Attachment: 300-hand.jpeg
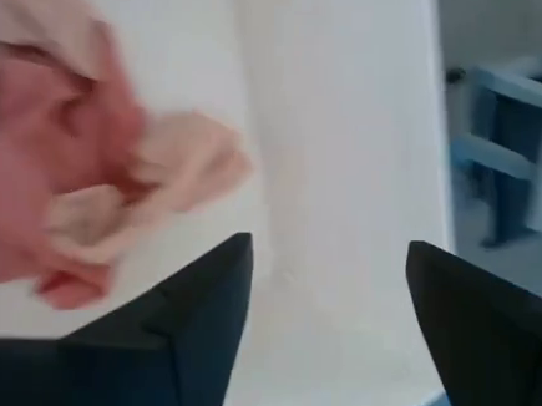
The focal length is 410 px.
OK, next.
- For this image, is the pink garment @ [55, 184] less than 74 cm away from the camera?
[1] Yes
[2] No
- 1
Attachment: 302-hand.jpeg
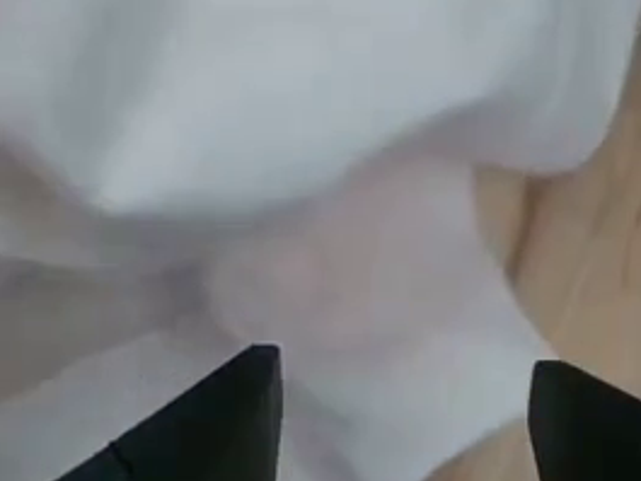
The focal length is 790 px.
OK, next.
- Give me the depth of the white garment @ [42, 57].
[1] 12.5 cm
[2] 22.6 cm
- 1
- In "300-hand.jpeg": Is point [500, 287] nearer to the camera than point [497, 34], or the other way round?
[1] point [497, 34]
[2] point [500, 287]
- 2
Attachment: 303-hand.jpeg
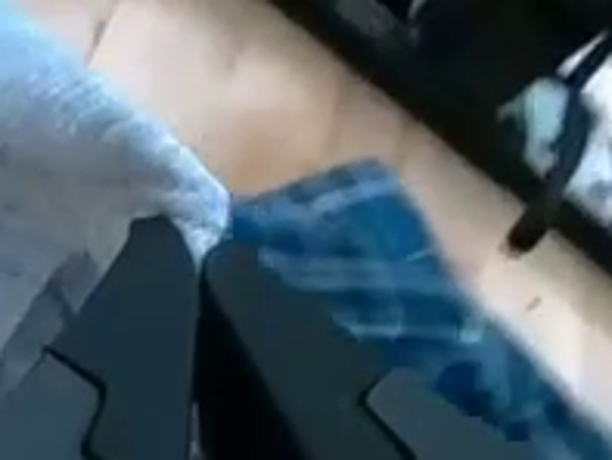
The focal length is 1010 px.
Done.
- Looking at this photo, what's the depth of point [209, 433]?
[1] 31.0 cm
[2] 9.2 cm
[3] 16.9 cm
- 2
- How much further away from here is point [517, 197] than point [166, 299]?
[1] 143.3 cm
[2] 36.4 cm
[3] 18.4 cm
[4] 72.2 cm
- 2
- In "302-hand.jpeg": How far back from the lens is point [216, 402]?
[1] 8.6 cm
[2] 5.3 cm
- 1
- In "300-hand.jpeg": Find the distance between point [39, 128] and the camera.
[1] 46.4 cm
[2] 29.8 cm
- 2
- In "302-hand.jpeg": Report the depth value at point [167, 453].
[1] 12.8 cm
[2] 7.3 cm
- 2
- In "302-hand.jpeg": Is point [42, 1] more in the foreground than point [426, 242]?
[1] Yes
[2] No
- 1
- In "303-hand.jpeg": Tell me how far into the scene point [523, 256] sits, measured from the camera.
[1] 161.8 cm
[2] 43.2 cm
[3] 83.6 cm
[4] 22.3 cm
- 2
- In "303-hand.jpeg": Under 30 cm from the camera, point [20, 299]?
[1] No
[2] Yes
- 2
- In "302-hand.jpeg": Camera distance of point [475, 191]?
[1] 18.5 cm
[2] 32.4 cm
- 1
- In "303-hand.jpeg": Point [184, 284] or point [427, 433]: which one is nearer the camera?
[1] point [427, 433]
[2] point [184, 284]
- 1
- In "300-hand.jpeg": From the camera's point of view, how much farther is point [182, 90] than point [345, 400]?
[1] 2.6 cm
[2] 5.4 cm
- 2
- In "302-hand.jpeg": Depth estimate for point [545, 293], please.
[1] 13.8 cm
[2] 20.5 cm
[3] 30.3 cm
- 2
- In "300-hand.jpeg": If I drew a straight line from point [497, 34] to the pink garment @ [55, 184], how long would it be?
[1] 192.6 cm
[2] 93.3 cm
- 1
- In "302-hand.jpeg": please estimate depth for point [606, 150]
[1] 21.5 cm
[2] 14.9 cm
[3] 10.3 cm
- 1
